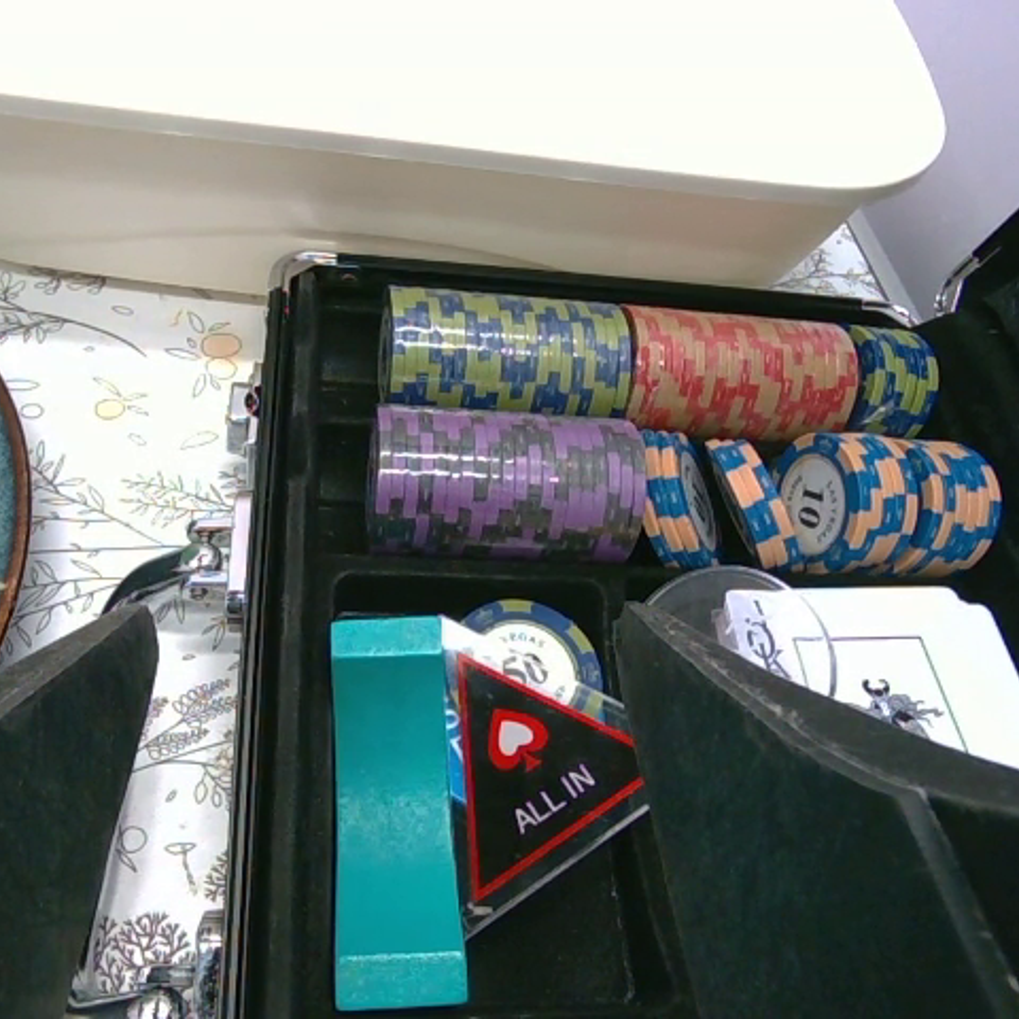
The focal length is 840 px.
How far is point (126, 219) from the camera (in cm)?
24.3
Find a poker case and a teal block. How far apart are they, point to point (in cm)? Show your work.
Poker case: at (595, 945), depth ≈ 18.1 cm
Teal block: at (398, 907), depth ≈ 16.2 cm
Gap across the image ≈ 4.7 cm
Depth gap = 18.1 - 16.2 = 1.9 cm
Straight-line distance = sqrt(gap across the image^2 + depth gap^2) = sqrt(4.7^2 + 1.9^2) = 5.1 cm
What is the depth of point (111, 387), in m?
0.255
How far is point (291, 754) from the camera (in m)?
0.162
